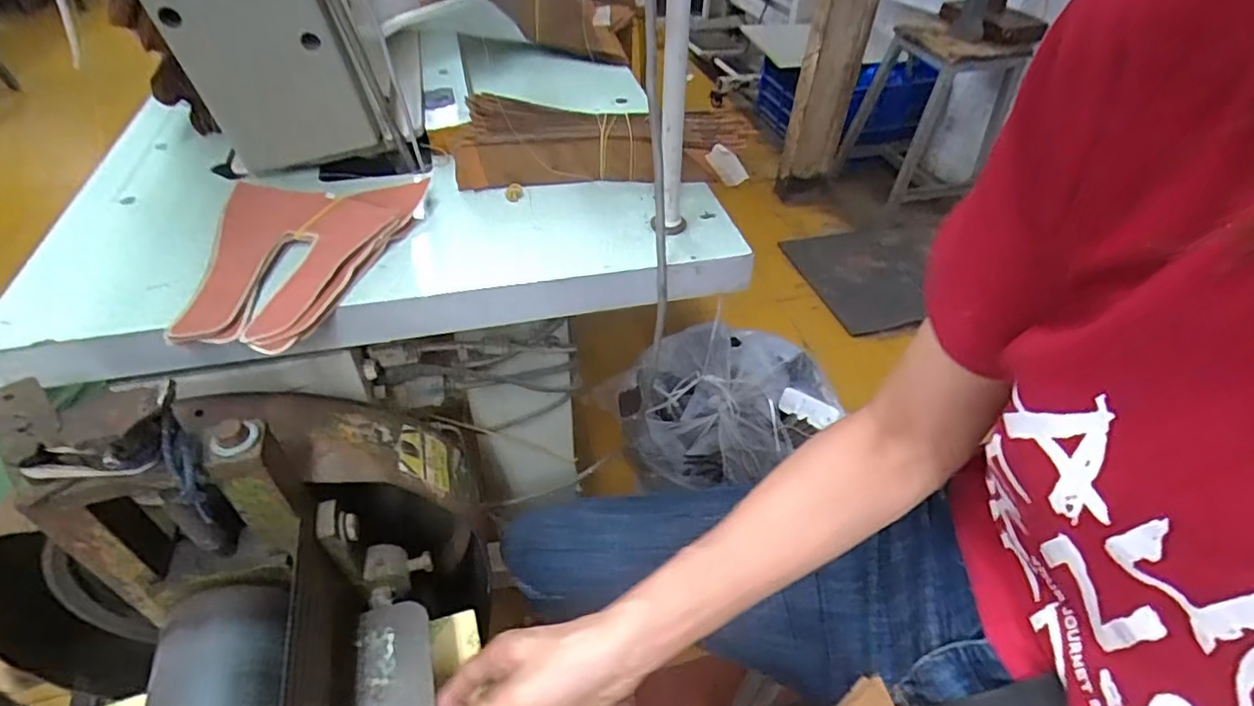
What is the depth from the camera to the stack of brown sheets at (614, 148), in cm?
58.6
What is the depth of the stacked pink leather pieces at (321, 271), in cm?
45.7
